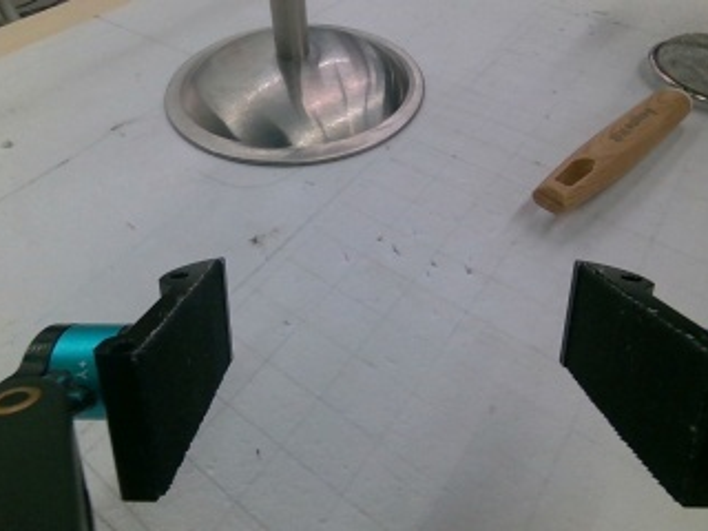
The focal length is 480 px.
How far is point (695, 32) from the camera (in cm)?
32.6
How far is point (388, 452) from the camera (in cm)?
14.7
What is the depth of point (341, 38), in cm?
30.6
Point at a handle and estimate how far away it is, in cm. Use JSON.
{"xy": [611, 136], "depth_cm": 21.5}
